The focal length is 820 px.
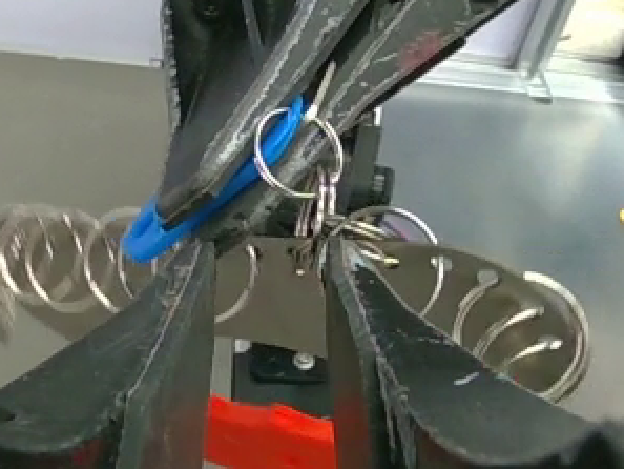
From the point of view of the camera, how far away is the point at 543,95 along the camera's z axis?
0.83 m

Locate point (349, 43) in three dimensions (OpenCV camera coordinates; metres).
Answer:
(0.007, -0.038, 0.160)

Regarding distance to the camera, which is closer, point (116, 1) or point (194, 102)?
point (194, 102)

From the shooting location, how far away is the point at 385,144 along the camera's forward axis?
2.438 feet

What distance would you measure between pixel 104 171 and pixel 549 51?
1.552 feet

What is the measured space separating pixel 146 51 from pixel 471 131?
33.2cm

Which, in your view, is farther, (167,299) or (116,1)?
(116,1)

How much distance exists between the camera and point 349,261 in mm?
131

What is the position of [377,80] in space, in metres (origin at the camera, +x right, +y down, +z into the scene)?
(0.013, -0.030, 0.160)

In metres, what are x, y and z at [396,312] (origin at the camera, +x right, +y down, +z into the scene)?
(0.011, 0.010, 0.108)

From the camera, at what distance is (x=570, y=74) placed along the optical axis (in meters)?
0.87

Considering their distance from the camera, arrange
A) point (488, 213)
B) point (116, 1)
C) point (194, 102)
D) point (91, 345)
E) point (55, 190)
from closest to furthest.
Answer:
point (91, 345) → point (194, 102) → point (55, 190) → point (488, 213) → point (116, 1)

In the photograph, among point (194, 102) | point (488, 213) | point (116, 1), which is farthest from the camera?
point (116, 1)

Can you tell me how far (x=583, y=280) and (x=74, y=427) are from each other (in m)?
0.64

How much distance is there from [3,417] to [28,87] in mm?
699

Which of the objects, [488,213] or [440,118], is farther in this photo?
[440,118]

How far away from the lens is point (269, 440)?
0.766 feet

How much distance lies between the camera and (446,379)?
8.7cm

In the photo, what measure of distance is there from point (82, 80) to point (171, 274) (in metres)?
0.66

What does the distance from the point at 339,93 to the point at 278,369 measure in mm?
420

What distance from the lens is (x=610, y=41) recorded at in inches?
34.94

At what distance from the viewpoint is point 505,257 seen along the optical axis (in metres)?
0.67

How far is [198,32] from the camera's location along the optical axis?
191mm
